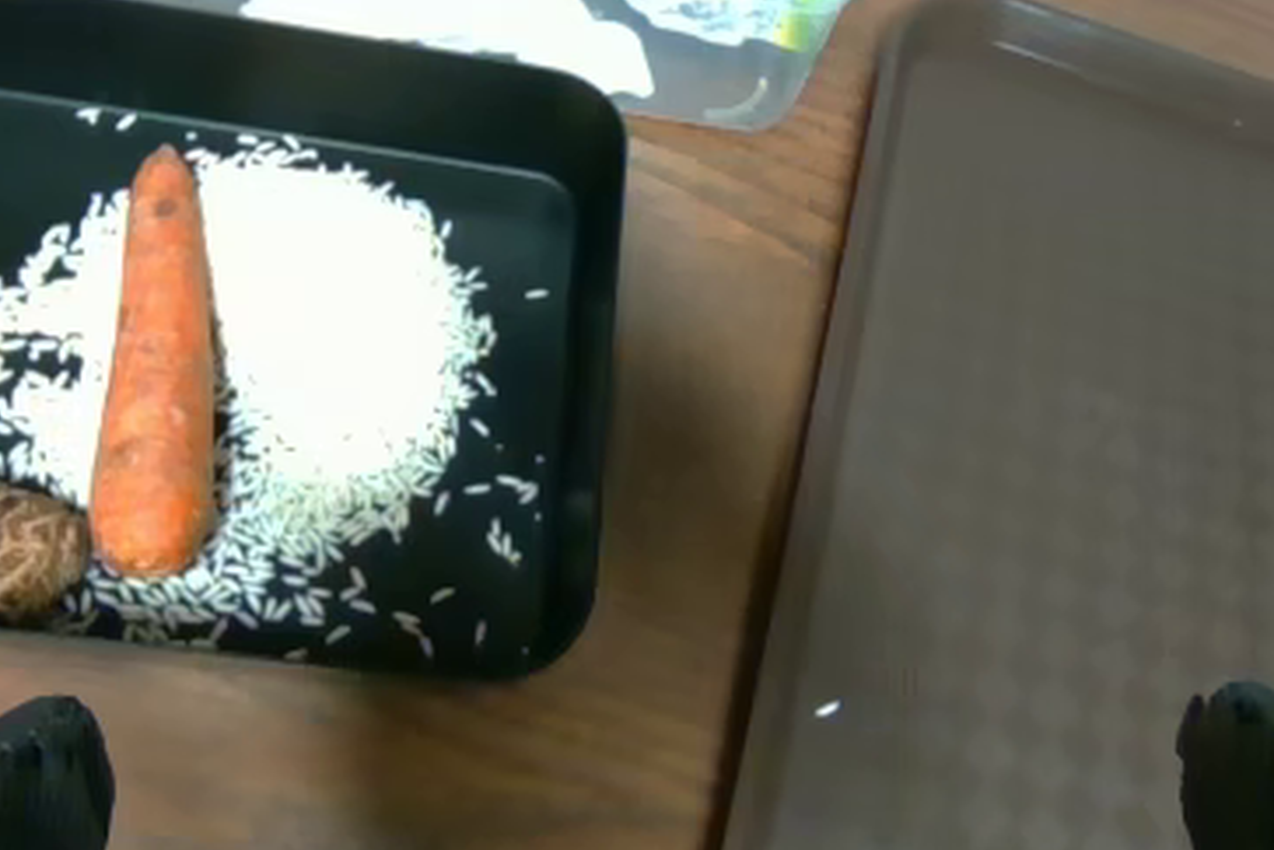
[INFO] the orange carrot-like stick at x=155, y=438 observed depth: 281 millimeters.
